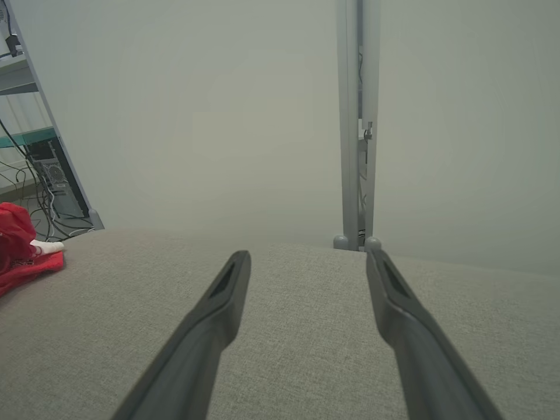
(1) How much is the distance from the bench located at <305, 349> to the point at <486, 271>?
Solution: 250mm
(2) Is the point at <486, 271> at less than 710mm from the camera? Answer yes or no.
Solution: yes
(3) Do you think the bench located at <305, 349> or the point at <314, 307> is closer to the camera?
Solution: the bench located at <305, 349>
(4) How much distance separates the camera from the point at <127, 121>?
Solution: 858mm
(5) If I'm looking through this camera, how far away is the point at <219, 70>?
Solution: 670mm
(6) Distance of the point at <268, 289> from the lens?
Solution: 323mm
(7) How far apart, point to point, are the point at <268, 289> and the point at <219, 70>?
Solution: 541mm
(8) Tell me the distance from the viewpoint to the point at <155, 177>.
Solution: 899mm
